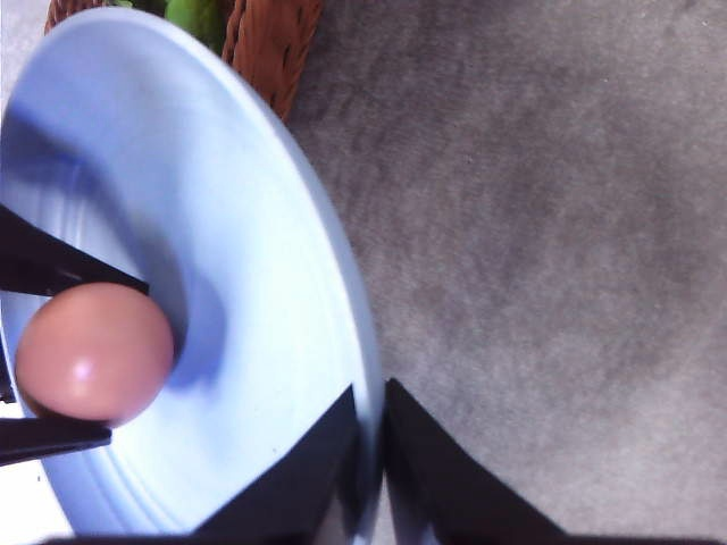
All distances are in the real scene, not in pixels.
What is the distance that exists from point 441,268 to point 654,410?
9.3 centimetres

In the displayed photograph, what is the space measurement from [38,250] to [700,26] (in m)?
0.222

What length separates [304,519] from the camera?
0.067 meters

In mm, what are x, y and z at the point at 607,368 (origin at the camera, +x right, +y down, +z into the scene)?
(81, 34, 179)

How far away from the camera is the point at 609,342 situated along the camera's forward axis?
0.179m

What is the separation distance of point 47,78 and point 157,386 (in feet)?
0.338

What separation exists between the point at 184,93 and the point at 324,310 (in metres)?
0.072

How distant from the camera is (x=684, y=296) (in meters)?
0.166

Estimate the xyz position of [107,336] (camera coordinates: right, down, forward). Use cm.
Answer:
(-8.1, 2.0, 15.8)

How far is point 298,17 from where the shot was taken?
24.4 centimetres

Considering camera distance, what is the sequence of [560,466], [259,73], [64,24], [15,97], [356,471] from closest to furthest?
[356,471] < [64,24] < [15,97] < [560,466] < [259,73]

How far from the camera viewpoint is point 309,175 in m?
0.097

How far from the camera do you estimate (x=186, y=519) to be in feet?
0.577

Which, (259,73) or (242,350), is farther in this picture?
(259,73)

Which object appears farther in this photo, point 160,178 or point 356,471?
point 160,178

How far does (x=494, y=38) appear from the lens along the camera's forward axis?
209 mm

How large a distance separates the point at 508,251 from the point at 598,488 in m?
0.090

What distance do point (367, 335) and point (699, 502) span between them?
135 millimetres

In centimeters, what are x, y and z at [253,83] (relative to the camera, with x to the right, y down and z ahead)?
(-5.1, -8.1, 22.2)

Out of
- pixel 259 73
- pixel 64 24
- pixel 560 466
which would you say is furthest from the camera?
pixel 259 73

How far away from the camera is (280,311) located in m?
0.145

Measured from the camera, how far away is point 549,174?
0.193 metres

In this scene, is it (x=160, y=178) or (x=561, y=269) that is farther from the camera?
(x=561, y=269)
